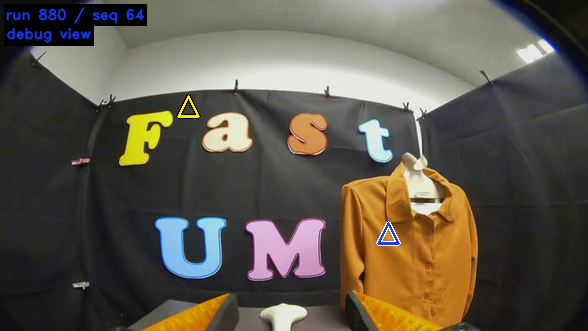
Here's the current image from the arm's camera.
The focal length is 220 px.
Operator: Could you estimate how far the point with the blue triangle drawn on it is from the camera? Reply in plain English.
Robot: 17.3 inches, roughly.
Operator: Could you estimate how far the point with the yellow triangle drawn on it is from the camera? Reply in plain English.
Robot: About 40.4 inches.
